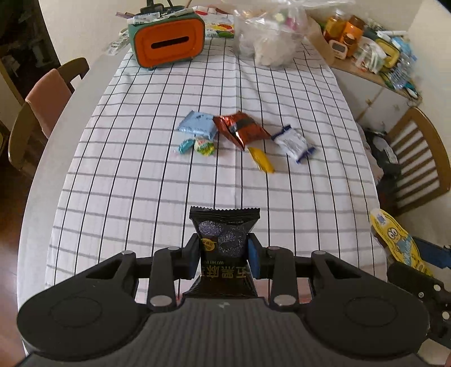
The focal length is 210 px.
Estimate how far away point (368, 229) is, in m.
0.36
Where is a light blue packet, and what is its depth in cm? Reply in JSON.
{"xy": [197, 127], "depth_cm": 40.4}
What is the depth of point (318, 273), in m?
0.08
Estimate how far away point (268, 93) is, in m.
0.49
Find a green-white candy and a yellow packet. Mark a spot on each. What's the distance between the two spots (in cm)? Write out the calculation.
Green-white candy: pixel (204, 145), depth ≈ 38.6 cm
Yellow packet: pixel (261, 159), depth ≈ 36.5 cm
Gap in the image plane ≈ 10.5 cm
Depth gap = 38.6 − 36.5 = 2.1 cm
Straight-line distance = √(gap in the image plane² + depth gap²) = √(10.5² + 2.1²) = 10.7 cm
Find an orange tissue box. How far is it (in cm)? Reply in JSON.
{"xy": [169, 42], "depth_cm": 43.7}
